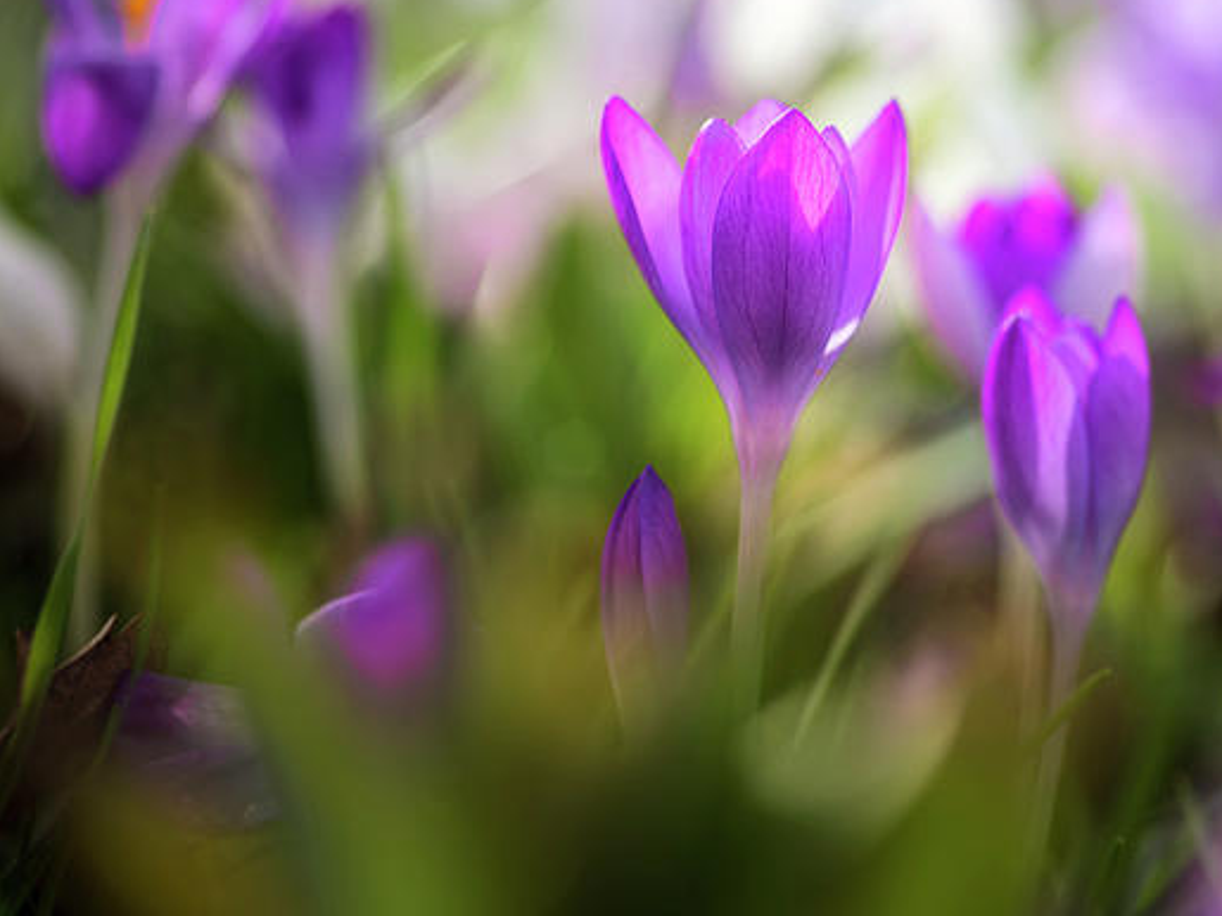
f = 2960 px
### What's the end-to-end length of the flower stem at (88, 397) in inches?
Around 2.4 inches, longest side.

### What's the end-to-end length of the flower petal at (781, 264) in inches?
Around 1.4 inches, longest side.

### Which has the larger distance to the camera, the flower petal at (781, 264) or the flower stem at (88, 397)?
That's the flower stem.

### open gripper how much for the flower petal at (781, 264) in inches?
0.6 inches or so.

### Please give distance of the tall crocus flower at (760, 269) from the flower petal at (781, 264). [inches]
roughly 0.1 inches

